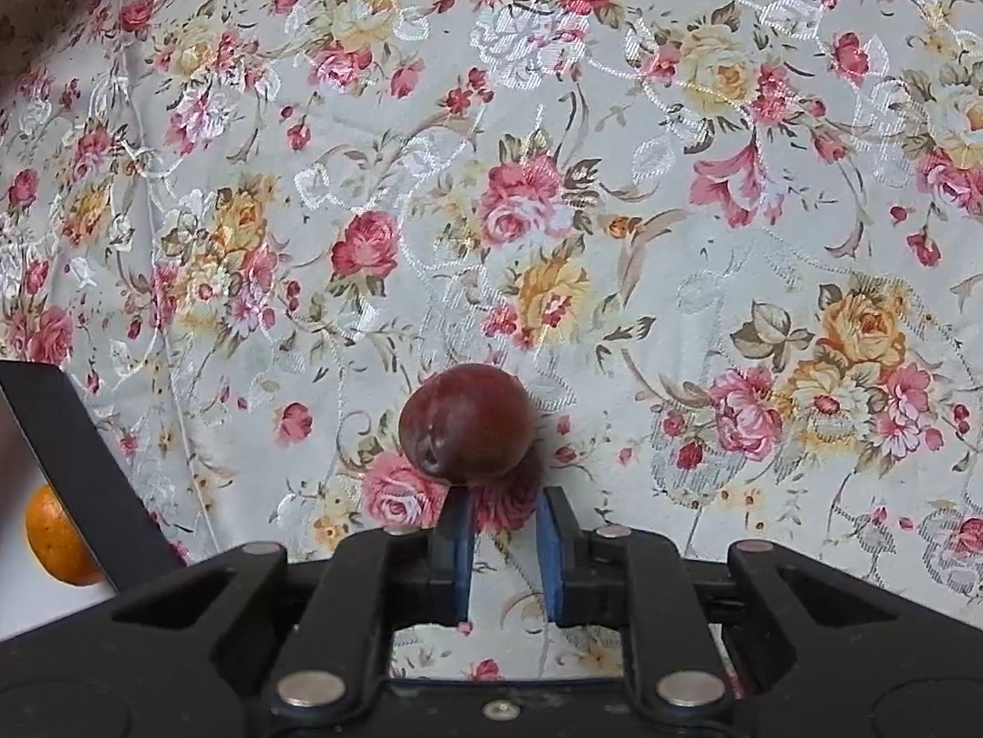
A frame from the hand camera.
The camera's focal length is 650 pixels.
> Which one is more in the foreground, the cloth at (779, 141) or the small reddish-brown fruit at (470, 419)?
the small reddish-brown fruit
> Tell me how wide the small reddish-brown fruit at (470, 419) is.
0.029m
